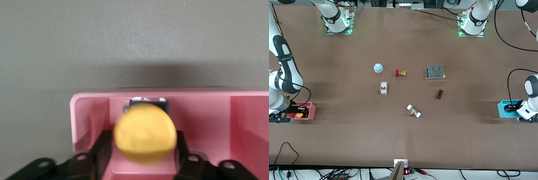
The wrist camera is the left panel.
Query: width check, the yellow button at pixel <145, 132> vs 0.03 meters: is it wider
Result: Yes
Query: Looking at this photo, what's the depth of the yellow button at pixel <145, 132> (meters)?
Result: Around 0.128 meters
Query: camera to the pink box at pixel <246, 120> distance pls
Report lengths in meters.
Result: Around 0.174 meters
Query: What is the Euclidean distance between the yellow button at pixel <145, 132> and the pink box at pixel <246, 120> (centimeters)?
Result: Around 9.9 centimeters
